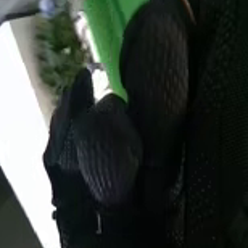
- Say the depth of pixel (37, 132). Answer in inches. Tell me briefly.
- The camera sees pixel (37, 132) at a depth of 123.1 in.
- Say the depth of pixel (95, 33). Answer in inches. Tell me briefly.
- The camera sees pixel (95, 33) at a depth of 54.9 in.
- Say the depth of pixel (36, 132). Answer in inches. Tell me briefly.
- The camera sees pixel (36, 132) at a depth of 123.4 in.
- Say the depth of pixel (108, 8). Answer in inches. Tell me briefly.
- The camera sees pixel (108, 8) at a depth of 55.0 in.
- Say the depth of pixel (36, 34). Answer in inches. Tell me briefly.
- The camera sees pixel (36, 34) at a depth of 122.2 in.
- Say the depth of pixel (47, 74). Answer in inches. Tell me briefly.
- The camera sees pixel (47, 74) at a depth of 124.9 in.
